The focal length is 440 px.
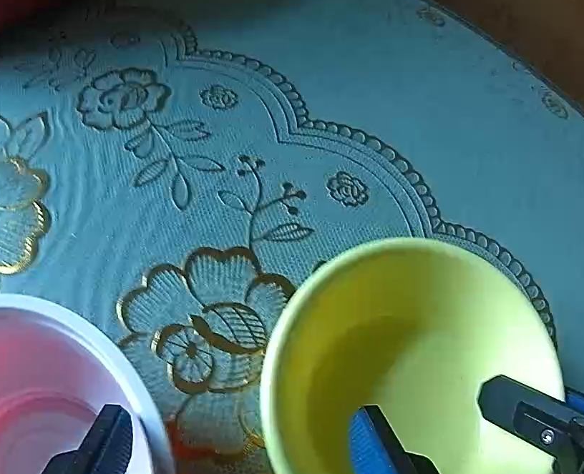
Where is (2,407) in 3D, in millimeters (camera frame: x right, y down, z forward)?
(-112, 64, 135)

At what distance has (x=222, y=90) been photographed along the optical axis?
0.249 metres

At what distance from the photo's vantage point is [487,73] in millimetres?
306

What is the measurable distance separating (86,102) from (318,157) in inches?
5.46

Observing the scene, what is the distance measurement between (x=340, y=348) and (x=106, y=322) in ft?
0.320

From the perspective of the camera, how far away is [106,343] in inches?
4.52

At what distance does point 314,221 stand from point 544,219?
14.8 cm

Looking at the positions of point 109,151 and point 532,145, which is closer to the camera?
point 109,151

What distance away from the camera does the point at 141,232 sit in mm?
195

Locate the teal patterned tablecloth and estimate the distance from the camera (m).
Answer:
(315, 97), 0.256 m

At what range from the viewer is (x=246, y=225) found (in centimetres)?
20.5

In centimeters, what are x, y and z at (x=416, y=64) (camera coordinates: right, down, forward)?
(9.1, -12.5, 29.2)

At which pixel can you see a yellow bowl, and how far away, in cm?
[416, 342], 17.1 cm

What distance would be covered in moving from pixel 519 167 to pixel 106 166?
0.808 feet

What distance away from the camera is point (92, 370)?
0.122m

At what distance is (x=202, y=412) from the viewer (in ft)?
0.525

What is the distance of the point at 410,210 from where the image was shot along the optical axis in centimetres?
22.4

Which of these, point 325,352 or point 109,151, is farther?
point 109,151

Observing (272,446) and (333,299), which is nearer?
(272,446)
